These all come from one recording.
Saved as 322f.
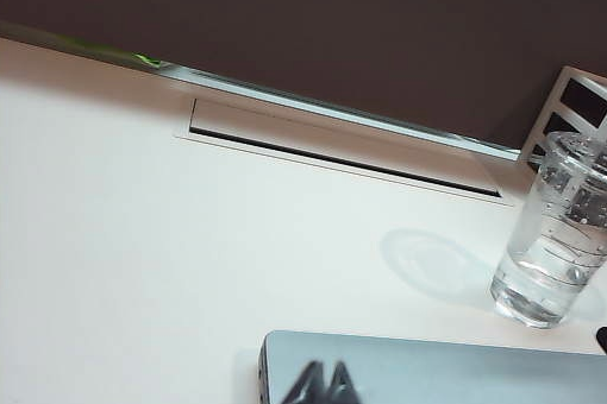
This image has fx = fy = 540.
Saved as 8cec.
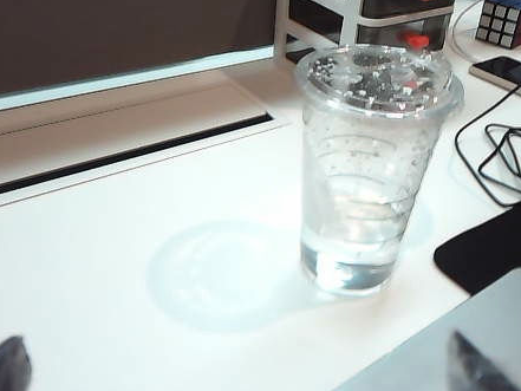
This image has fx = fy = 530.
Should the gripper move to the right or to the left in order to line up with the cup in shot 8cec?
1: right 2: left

1: right

